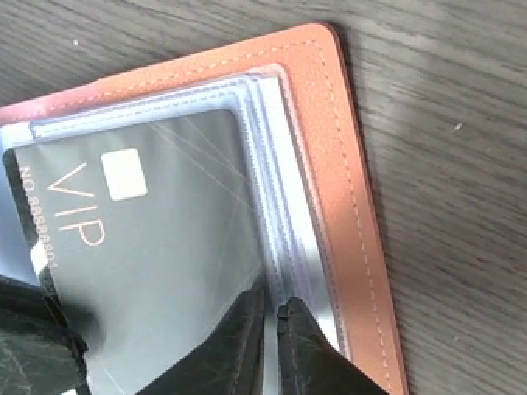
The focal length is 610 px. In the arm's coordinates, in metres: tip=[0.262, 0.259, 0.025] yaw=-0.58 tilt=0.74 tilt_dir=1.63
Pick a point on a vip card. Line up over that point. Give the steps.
Vip card: pixel (162, 252)
Going straight down, the gripper lands at: (287, 294)
Error right in the picture: about -0.026 m
Error up in the picture: about 0.012 m
Picture right, in the arm's axes = (cos(yaw), sin(yaw)) = (cos(-0.58), sin(-0.58)) = (0.836, -0.548)
Picture up, in the arm's axes = (-sin(yaw), cos(yaw)) = (0.548, 0.836)
Move = error right * picture right + error up * picture up = -0.026 * (0.836, -0.548) + 0.012 * (0.548, 0.836) = (-0.015, 0.024) m
Goal = tip + move = (0.262, 0.259) + (-0.015, 0.024) = (0.247, 0.283) m
Length of the move = sqrt((-0.015)^2 + 0.024^2) = 0.028 m
Lined up before the move (within 0.02 m)? 0.028 >= 0.02, so no
